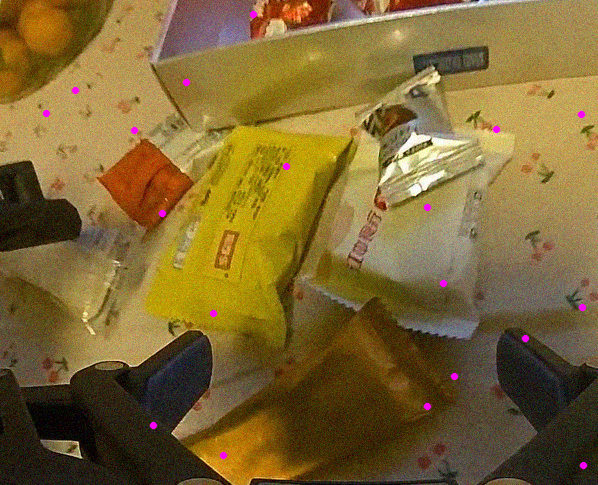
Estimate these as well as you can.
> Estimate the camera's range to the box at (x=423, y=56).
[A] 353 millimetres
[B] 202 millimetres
B
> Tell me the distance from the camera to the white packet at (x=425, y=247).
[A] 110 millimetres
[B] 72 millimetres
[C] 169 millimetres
C
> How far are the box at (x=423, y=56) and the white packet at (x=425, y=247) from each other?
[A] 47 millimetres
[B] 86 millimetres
B
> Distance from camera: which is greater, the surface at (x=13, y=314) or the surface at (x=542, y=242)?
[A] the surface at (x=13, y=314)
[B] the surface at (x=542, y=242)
A
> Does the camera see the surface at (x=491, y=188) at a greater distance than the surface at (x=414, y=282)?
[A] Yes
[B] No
A
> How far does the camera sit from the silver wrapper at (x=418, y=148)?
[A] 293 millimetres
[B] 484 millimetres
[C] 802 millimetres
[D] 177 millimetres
D
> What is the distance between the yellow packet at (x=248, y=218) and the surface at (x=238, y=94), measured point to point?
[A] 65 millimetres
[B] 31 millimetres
A
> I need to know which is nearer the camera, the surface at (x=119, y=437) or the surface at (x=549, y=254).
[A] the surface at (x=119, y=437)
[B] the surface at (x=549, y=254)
A
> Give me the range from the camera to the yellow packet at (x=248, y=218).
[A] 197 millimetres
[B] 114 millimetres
A
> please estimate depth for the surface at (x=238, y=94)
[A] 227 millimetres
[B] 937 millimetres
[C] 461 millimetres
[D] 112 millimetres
A
